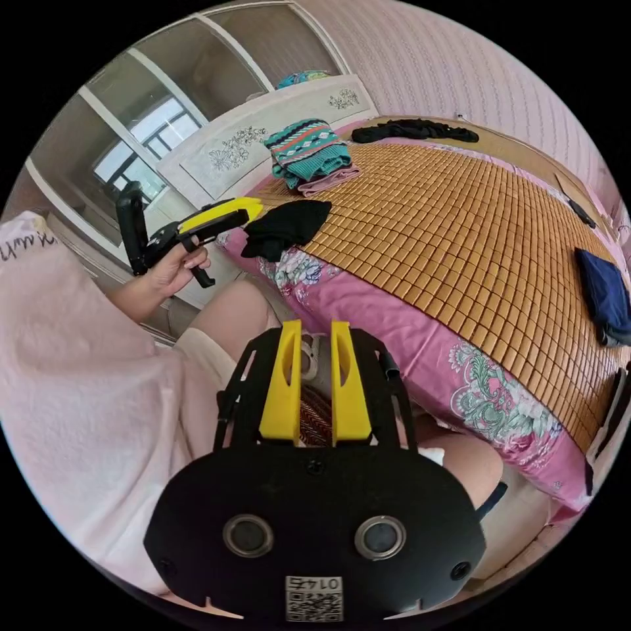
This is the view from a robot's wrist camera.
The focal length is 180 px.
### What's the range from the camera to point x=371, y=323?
356 millimeters

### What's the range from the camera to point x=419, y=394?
304 millimeters

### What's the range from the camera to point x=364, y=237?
445 millimeters

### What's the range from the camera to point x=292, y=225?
532 millimeters

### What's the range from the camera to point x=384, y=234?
421 millimeters

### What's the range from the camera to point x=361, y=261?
414 millimeters

